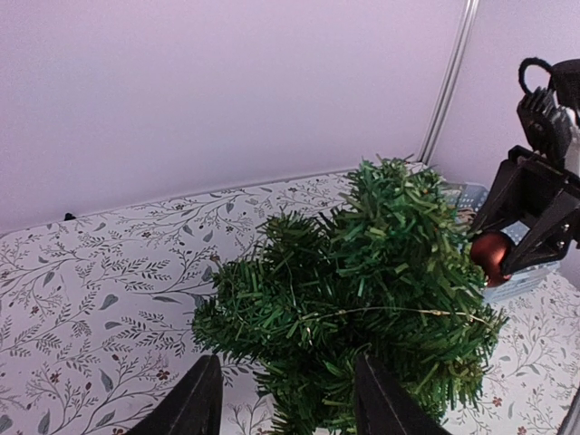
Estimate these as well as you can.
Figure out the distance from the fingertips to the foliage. 7.3 cm.
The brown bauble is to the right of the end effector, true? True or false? True.
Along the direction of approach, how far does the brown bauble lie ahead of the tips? 11.4 cm.
